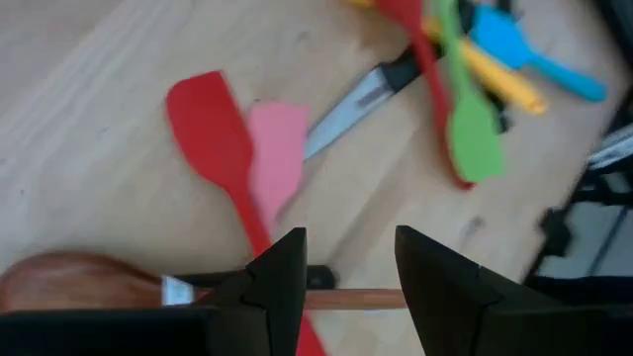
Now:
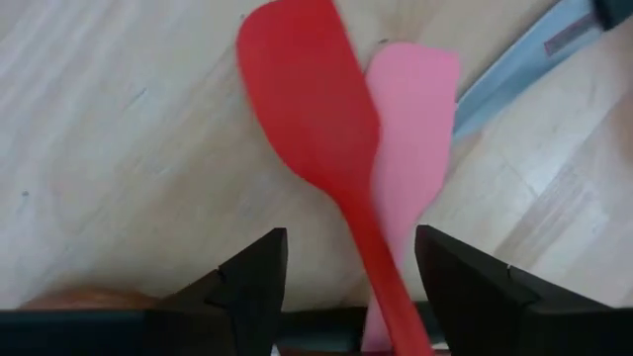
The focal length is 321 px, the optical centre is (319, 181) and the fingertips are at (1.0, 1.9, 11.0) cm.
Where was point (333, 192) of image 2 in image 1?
[225, 186]
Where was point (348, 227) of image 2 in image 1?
[235, 207]
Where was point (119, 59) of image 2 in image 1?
[92, 111]
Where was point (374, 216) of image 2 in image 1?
[253, 201]
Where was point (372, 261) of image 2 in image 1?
[251, 229]
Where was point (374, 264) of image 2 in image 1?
[252, 230]
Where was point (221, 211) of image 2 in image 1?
[155, 201]
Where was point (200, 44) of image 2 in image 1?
[143, 101]
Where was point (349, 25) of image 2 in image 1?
[234, 90]
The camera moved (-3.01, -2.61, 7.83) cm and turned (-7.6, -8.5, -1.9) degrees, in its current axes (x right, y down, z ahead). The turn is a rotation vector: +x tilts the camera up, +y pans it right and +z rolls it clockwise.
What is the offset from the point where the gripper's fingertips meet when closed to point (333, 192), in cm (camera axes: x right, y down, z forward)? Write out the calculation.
Same point in image 1: (225, 186)
Lens distortion: small
With the camera's turn undone = (225, 186) rotated by (7.6, 8.5, 1.9) degrees = (275, 141)
Shift in x = 275 - 333 = -58 px
Pixels from centre = 275 - 319 = -44 px
Depth = (focal length * move right - pixels from centre * move ahead) / shift = (321 * (-3.01) - (-44) * 7.83) / (-58) = (-966.21 - (-344.52)) / (-58) = -621.69 / (-58) = 10.7 cm
Right of the camera = (x - centre x) * depth / focal length = (333 - 319) * 10.7 / 321 = 0.5 cm
Down from the camera = (y - centre y) * depth / focal length = (192 - 181) * 10.7 / 321 = 0.4 cm
From the fingertips = (right, down, depth) - fingertips = (0.5, 0.4, 10.7) - (1.0, 1.9, 11.0) = (-0.5, -1.5, -0.3) cm
If I closed now, would that point be between the fingertips? maybe
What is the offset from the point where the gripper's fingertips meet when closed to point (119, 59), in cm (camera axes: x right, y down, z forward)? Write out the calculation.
Same point in image 1: (92, 111)
Lens distortion: small
With the camera's turn undone = (92, 111) rotated by (7.6, 8.5, 1.9) degrees = (153, 67)
Shift in x = 153 - 119 = 34 px
Pixels from centre = 153 - 319 = -166 px
Depth = (focal length * move right - pixels from centre * move ahead) / shift = (321 * (-3.01) - (-166) * 7.83) / 34 = (-966.21 - (-1299.78)) / 34 = 333.57 / 34 = 9.8 cm
Right of the camera = (x - centre x) * depth / focal length = (119 - 319) * 9.8 / 321 = -6.1 cm
Down from the camera = (y - centre y) * depth / focal length = (59 - 181) * 9.8 / 321 = -3.7 cm
From the fingertips = (right, down, depth) - fingertips = (-6.1, -3.7, 9.8) - (1.0, 1.9, 11.0) = (-7.1, -5.6, -1.2) cm
If I closed now, would that point be between the fingertips? no
